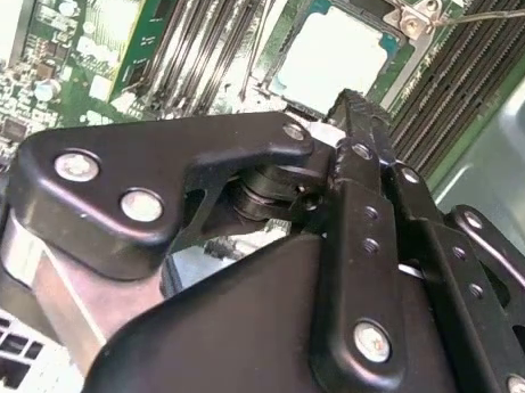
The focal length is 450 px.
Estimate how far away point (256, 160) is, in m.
0.100
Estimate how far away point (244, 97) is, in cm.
22.9
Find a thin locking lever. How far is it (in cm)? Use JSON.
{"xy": [499, 13], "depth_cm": 21.3}
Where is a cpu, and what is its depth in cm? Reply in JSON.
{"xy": [330, 59], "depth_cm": 21.7}
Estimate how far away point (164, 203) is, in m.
0.071
